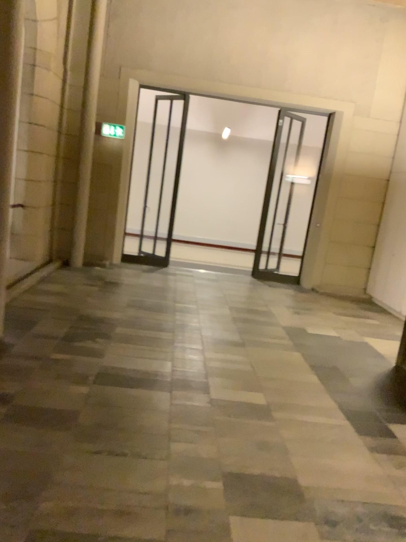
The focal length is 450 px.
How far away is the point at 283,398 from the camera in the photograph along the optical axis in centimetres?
365

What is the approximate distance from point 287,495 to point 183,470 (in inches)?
23.0

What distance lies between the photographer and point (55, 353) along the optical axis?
384 cm

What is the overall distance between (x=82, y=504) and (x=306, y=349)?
317 centimetres

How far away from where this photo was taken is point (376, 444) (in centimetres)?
315

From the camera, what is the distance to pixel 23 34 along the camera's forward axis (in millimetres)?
3723

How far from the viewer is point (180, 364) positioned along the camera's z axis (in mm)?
4000

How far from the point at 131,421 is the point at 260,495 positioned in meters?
0.96

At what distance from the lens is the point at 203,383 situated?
369cm

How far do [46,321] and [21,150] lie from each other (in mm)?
1663

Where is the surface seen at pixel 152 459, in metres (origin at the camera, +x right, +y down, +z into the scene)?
(-0.29, 1.11, 2.60)

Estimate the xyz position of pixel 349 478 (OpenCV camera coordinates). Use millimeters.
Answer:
(878, 1276, 2715)

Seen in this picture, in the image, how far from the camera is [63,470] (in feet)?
7.87

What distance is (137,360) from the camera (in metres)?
3.95

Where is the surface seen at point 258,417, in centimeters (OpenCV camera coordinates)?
(40, 110, 328)

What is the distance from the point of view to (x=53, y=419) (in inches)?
112

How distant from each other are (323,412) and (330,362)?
1.16 m
